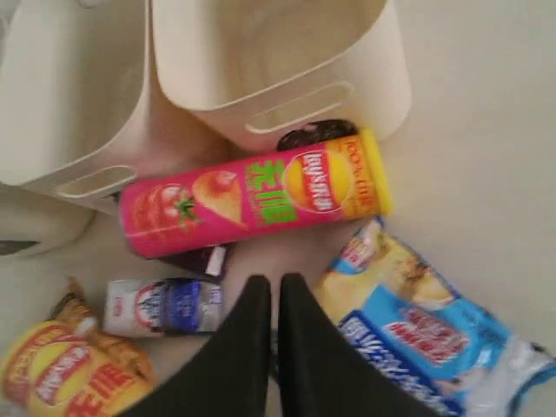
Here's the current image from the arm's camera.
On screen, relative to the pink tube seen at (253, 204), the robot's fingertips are lower.
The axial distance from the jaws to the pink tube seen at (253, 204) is 193 millimetres.
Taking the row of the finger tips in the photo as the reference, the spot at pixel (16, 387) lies below it.
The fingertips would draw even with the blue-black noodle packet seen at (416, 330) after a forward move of 128 millimetres.
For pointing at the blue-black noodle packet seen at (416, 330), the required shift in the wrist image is down.
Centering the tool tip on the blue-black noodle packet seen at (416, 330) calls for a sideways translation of 93 millimetres right.
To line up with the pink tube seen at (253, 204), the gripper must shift left.
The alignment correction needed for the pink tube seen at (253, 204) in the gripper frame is 14 millimetres left and 49 millimetres down.
